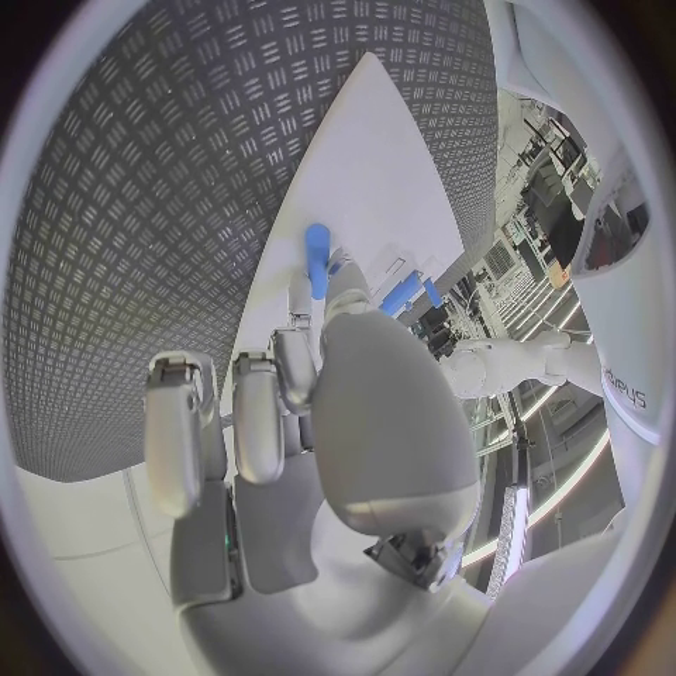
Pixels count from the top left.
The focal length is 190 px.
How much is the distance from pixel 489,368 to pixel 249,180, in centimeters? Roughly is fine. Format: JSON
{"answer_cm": 50}

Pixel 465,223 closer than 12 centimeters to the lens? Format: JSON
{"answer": false}

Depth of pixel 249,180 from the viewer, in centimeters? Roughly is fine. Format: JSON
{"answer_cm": 7}

